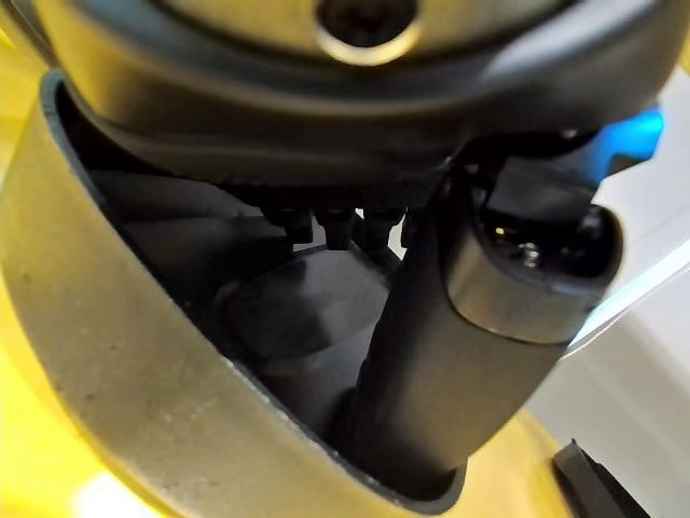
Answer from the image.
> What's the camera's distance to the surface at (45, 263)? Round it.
7 centimeters
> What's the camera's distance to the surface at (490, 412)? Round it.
8 centimeters
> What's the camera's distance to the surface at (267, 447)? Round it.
7 centimeters
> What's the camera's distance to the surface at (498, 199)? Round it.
6 centimeters
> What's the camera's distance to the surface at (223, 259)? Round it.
13 centimeters
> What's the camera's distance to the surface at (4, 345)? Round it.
7 centimeters
